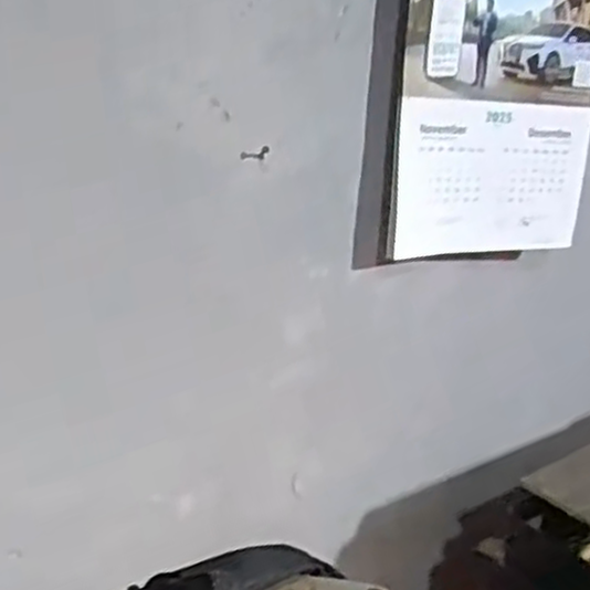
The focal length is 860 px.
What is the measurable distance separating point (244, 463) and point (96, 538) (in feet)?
0.60

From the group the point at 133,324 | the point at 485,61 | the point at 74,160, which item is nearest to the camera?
the point at 74,160

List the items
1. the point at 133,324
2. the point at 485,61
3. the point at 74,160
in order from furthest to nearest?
1. the point at 485,61
2. the point at 133,324
3. the point at 74,160

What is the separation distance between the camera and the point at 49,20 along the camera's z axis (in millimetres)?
758

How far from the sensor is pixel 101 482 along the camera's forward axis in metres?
0.89

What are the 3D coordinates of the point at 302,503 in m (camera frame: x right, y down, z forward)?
(0.009, 0.252, 1.044)

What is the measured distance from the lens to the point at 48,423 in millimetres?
845

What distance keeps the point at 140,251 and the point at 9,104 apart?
0.650 ft

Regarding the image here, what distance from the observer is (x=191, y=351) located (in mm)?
932

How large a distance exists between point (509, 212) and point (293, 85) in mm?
354

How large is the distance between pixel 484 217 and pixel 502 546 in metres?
0.40

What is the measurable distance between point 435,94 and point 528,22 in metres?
0.17

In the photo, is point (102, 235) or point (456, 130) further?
point (456, 130)

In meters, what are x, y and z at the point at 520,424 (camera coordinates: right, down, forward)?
(0.412, 0.236, 1.563)

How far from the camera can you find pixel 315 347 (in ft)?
3.44

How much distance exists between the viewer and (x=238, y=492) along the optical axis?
0.98 meters

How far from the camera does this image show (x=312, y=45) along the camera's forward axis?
0.91 meters

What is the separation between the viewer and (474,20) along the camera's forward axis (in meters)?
0.98

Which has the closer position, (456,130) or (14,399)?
(14,399)

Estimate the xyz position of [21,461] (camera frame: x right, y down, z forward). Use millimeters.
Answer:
(-261, 159, 829)

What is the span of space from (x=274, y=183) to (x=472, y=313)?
65.7cm

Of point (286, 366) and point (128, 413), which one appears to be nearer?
point (128, 413)

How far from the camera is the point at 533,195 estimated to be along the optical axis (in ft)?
3.59
